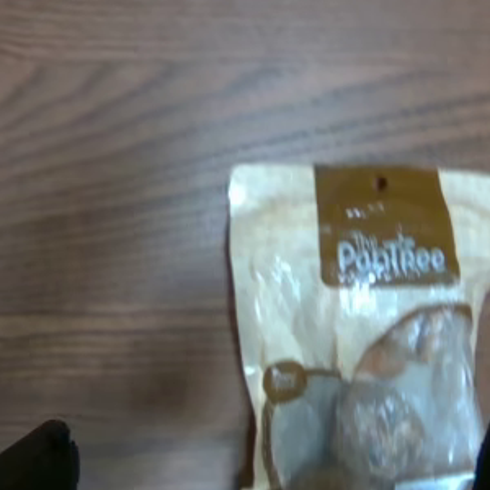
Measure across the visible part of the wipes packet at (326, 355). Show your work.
Physical size ≈ 11.6 cm
Endpoints: (242, 357), (472, 353)
Apparent size = sqrt((472 - 242)^2 + (357 - 353)^2) = 230 px
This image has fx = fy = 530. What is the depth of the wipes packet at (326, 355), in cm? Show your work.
Depth = focal length * physical size / apparent size = 530 * 11.6 / 230 = 26.7 cm
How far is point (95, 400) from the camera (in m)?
0.274
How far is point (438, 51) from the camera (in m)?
0.282
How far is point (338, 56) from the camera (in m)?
0.275
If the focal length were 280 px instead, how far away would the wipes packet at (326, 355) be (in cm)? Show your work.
Depth = focal length * physical size / apparent size = 280 * 11.6 / 230 = 14.1 cm
